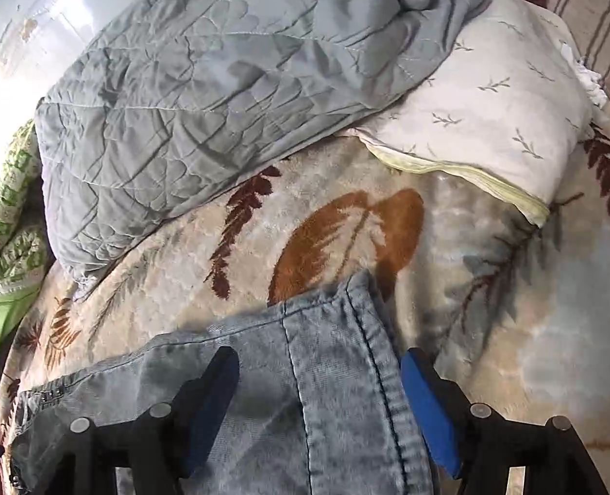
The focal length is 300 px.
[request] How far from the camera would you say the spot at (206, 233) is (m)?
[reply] The spot at (206, 233) has a depth from the camera of 0.301 meters.
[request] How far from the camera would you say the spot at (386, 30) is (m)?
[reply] The spot at (386, 30) has a depth from the camera of 0.177 meters.
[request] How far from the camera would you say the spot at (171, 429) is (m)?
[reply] The spot at (171, 429) has a depth from the camera of 0.065 meters.
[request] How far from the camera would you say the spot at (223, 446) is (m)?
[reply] The spot at (223, 446) has a depth from the camera of 0.150 meters.
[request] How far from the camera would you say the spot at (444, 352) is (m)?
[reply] The spot at (444, 352) has a depth from the camera of 0.145 meters.
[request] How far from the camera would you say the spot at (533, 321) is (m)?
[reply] The spot at (533, 321) has a depth from the camera of 0.133 meters.
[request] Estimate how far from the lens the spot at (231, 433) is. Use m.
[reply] The picture puts the spot at (231, 433) at a depth of 0.155 meters.
